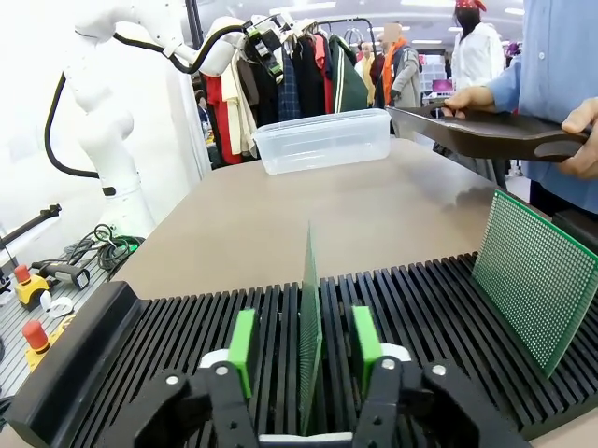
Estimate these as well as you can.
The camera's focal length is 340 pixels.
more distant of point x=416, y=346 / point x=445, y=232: point x=445, y=232
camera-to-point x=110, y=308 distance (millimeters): 253
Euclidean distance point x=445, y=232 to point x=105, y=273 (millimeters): 751
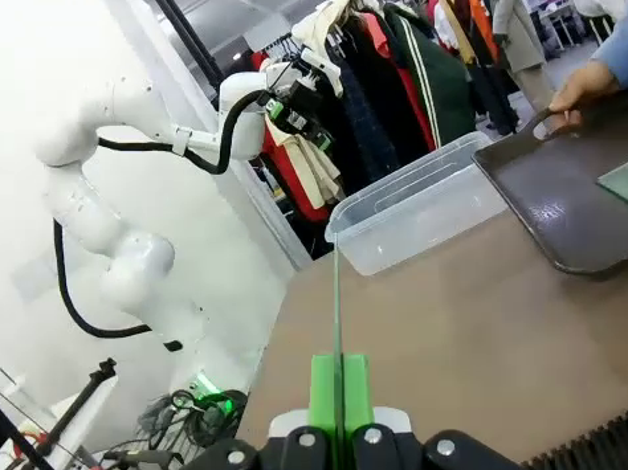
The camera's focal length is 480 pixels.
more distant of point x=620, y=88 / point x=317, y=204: point x=317, y=204
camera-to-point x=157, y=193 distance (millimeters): 2058
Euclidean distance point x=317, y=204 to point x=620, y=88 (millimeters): 1686
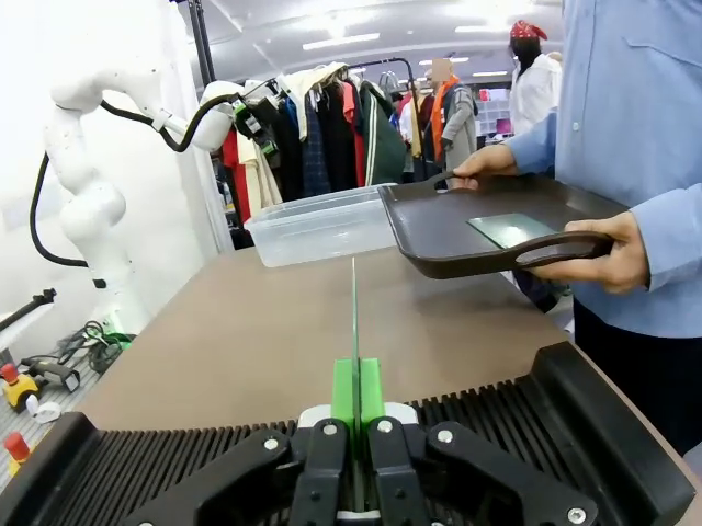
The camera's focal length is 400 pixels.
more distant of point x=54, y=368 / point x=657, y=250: point x=54, y=368
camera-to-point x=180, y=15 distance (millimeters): 1920
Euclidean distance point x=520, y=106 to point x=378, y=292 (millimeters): 2074
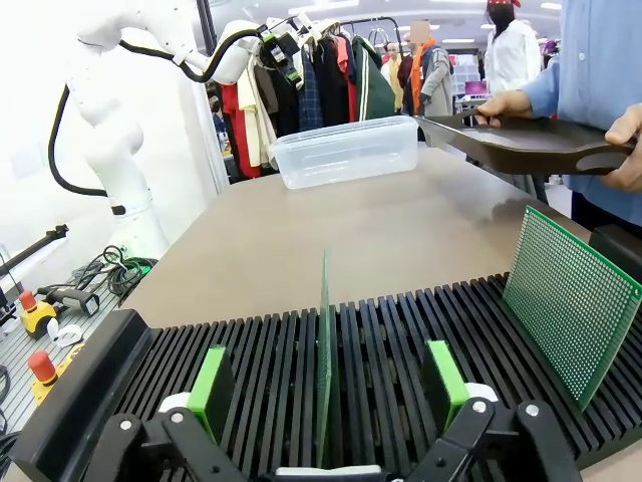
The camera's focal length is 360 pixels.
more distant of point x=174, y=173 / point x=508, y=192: point x=174, y=173
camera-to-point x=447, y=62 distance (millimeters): 2862
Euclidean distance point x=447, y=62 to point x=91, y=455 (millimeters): 3498
